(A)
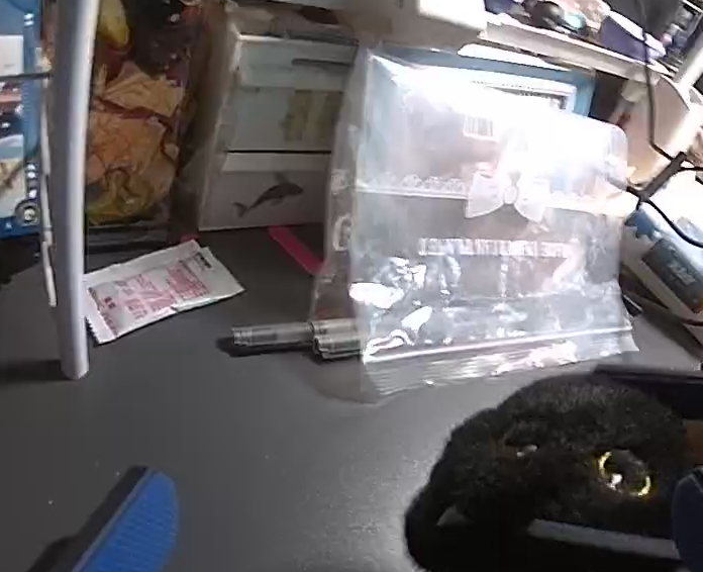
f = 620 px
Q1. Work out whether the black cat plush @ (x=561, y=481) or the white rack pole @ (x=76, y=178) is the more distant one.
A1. The white rack pole

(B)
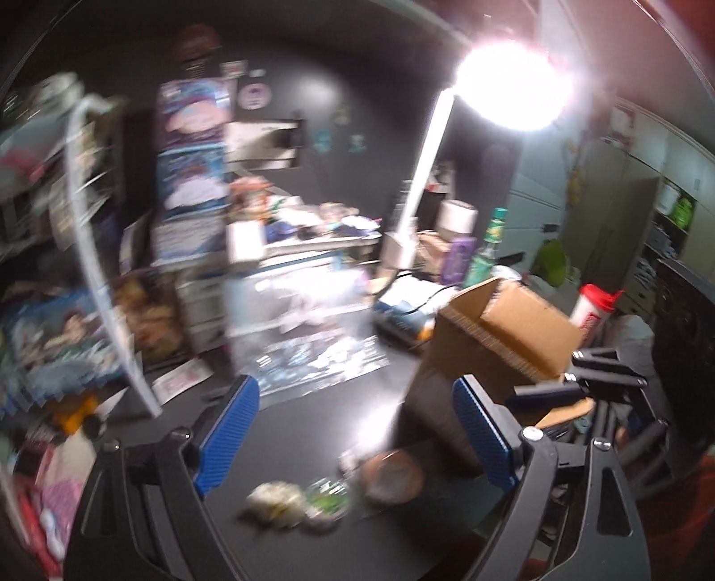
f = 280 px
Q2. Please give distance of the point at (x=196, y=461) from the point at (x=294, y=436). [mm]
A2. 265 millimeters

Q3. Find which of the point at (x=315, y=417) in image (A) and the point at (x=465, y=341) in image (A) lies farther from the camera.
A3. The point at (x=465, y=341) in image (A)

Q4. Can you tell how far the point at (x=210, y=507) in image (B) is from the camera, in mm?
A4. 198 millimeters

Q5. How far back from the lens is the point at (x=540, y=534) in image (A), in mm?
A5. 146 millimeters

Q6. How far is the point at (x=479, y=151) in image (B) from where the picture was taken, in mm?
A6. 573 millimeters

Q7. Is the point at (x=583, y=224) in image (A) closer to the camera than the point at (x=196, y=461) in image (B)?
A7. No

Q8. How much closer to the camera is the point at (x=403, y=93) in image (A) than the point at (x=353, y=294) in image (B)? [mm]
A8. 125 millimeters

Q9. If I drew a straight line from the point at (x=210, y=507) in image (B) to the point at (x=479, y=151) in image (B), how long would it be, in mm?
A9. 851 millimeters

